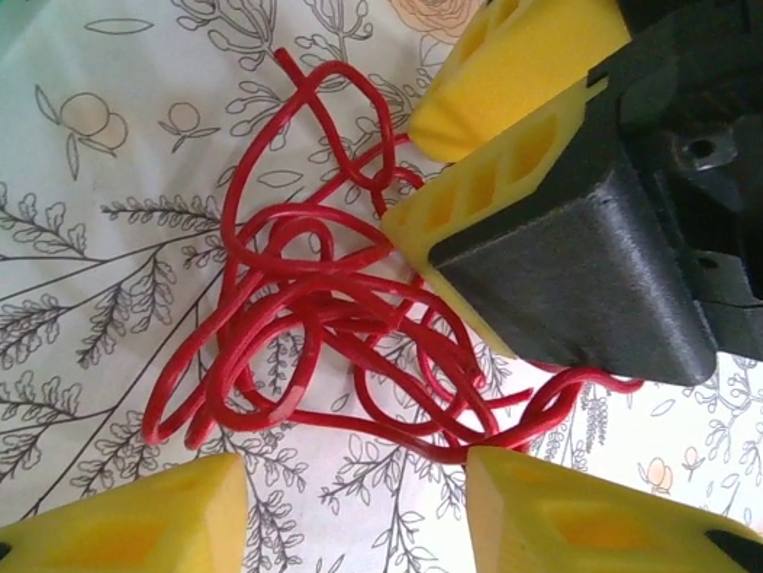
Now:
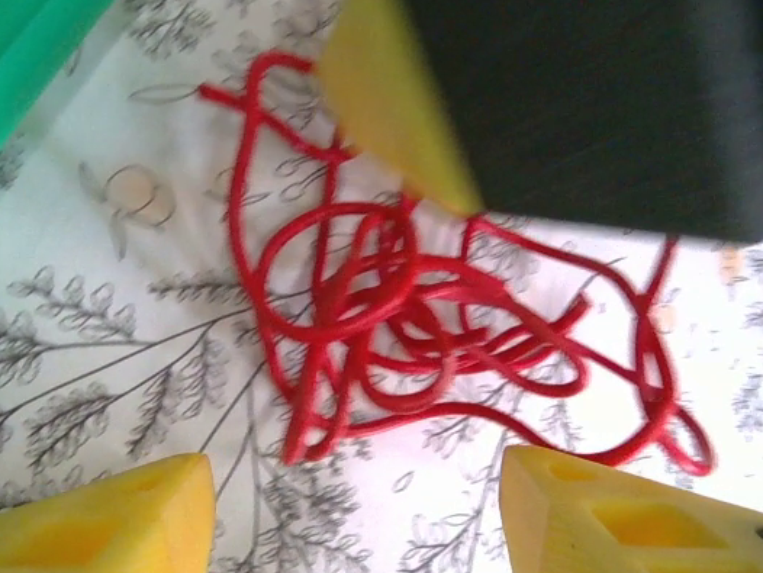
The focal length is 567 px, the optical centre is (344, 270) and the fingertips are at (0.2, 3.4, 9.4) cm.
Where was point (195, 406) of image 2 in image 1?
[143, 322]
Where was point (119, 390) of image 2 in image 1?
[71, 302]
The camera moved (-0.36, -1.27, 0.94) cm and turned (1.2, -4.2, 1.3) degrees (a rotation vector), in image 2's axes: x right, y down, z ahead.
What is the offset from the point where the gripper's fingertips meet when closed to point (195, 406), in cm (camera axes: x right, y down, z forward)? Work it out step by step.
In image 1: (143, 322)
Lens distortion: small
Without the rotation = (143, 322) rotated by (-1.2, 4.2, -1.3) degrees = (190, 337)
Disparity in y = 337 - 406 = -69 px
Pixels from centre = 337 - 270 = 67 px
Depth = (focal length · move down - pixels from centre · move ahead) / disparity = (567 · (-1.27) - 67 · 0.94) / (-69) = (-720.09 - 62.98) / (-69) = -783.07 / (-69) = 11.3 cm
Right of the camera = (x - centre x) · depth / focal length = (195 - 344) · 11.3 / 567 = -3.0 cm
Down from the camera = (y - centre y) · depth / focal length = (406 - 270) · 11.3 / 567 = 2.7 cm
Offset = (right, down, depth) - fingertips = (-3.0, 2.7, 11.3) - (0.2, 3.4, 9.4) = (-3.2, -0.7, 1.9) cm
Between the fingers? no
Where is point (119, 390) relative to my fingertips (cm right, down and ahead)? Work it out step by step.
In image 1: (71, 302)
Lens distortion: small
Without the rotation = (71, 302) rotated by (-1.2, 4.2, -1.3) degrees = (121, 318)
Disparity in y = 318 - 390 = -72 px
Pixels from centre = 318 - 270 = 48 px
Depth = (focal length · move down - pixels from centre · move ahead) / disparity = (567 · (-1.27) - 48 · 0.94) / (-72) = (-720.09 - 45.12) / (-72) = -765.21 / (-72) = 10.6 cm
Right of the camera = (x - centre x) · depth / focal length = (119 - 344) · 10.6 / 567 = -4.2 cm
Down from the camera = (y - centre y) · depth / focal length = (390 - 270) · 10.6 / 567 = 2.2 cm
Offset = (right, down, depth) - fingertips = (-4.2, 2.2, 10.6) - (0.2, 3.4, 9.4) = (-4.4, -1.2, 1.2) cm
Between the fingers? no
